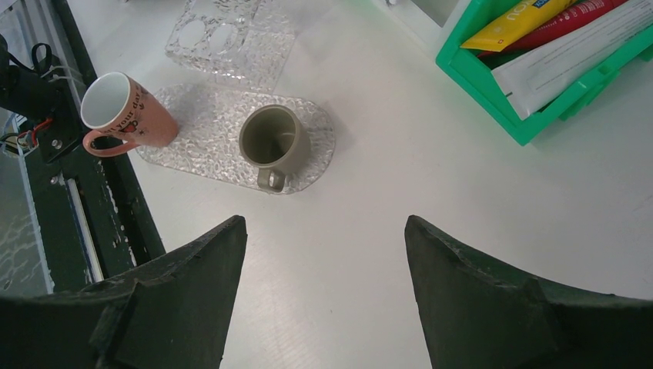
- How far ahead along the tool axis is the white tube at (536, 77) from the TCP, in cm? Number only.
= 15.8
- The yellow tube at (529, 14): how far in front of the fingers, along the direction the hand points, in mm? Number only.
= 212
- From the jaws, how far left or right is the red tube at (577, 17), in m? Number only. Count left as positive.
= -0.228
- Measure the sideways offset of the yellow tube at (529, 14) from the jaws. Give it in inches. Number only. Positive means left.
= -6.9
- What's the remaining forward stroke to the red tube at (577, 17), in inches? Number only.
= 8.9
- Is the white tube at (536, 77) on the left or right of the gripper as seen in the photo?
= right
